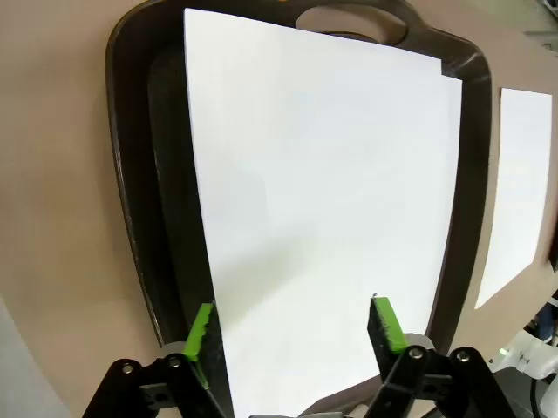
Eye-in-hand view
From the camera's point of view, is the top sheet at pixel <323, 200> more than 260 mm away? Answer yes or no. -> No
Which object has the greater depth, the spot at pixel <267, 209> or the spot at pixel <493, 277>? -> spot at pixel <493, 277>
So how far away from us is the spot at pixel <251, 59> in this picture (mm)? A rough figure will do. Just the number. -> 160
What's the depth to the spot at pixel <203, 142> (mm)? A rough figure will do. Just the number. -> 166
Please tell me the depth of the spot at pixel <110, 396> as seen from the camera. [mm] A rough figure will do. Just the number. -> 75
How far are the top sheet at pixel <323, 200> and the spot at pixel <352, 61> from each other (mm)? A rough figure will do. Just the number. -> 97
